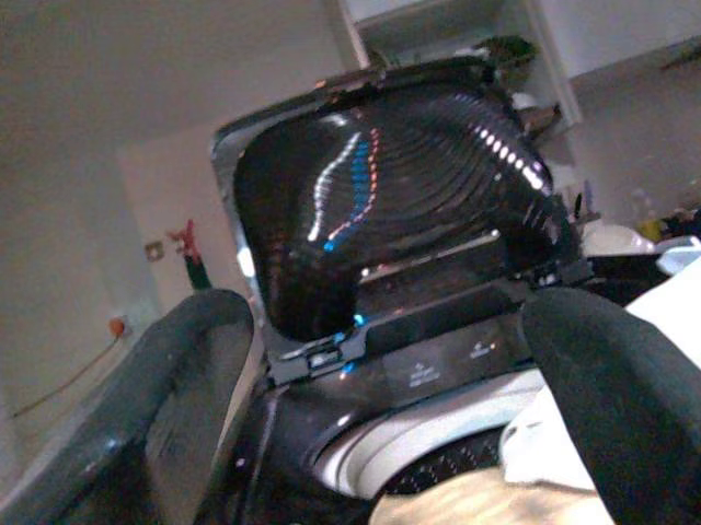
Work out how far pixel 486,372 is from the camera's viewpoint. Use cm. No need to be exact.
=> 63 centimeters.
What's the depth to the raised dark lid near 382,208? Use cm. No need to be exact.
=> 63 centimeters.
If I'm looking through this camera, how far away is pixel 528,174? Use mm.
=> 634 millimeters.
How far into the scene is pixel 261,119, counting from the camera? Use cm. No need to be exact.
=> 69 centimeters.
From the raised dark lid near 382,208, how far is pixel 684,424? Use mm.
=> 579 millimeters.
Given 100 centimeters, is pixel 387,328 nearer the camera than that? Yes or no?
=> Yes.
